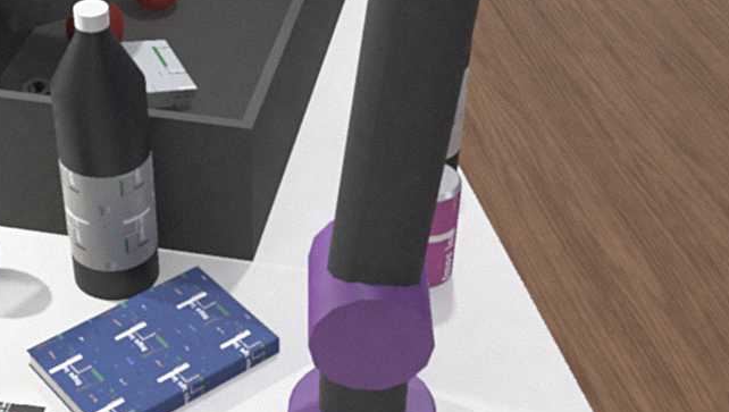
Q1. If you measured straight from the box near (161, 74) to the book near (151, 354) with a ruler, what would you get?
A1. It's about 0.45 m.

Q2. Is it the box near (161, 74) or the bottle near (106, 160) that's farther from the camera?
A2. The box.

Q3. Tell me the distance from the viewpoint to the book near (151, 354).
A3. The depth is 1.23 m.

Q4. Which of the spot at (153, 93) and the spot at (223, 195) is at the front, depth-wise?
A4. The spot at (223, 195) is nearer the lens.

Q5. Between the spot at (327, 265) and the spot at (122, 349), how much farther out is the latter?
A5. By about 0.17 m.

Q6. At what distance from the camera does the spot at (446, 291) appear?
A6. It's 1.35 m away.

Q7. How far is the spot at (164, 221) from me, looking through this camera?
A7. The camera is 1.36 m from the spot at (164, 221).

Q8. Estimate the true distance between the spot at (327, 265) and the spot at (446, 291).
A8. About 0.31 m, straight-line.

